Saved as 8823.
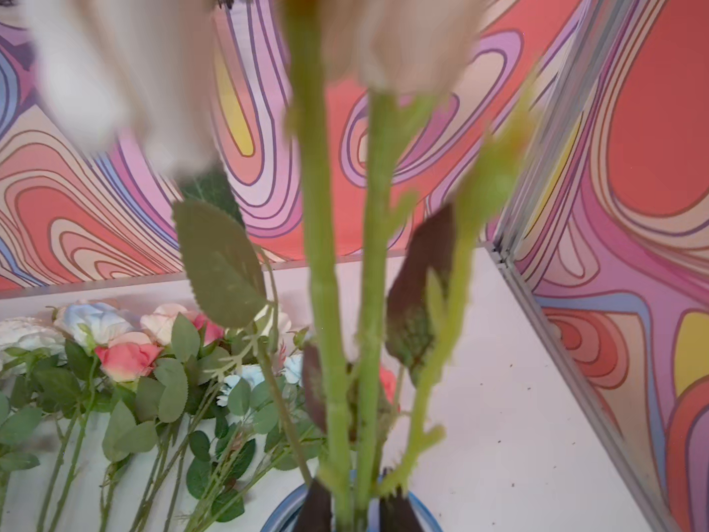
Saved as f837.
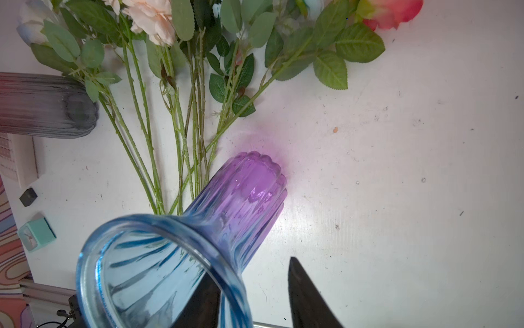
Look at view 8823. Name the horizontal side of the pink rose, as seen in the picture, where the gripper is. right
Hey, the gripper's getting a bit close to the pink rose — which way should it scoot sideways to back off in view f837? left
